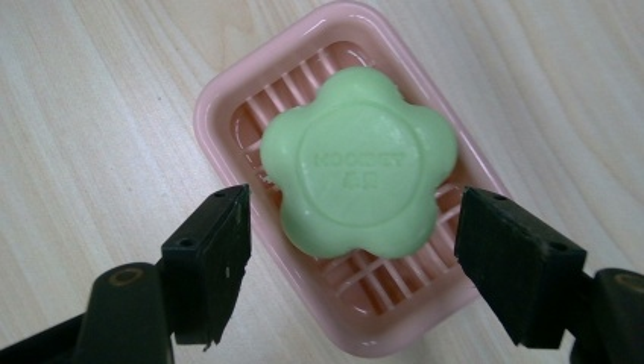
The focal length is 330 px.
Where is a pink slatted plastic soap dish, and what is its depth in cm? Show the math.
Location: (377, 299)
Opposite edges: (268, 43), (449, 314)
Apparent size = √((449 − 268)² + (314 − 43)²) = 326 px
True size ≈ 12.0 cm
Depth = focal length × true size ÷ apparent size = 330 × 12.0 ÷ 326 = 12.1 cm
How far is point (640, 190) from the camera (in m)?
0.148
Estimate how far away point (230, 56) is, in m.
0.155
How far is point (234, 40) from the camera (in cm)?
15.5
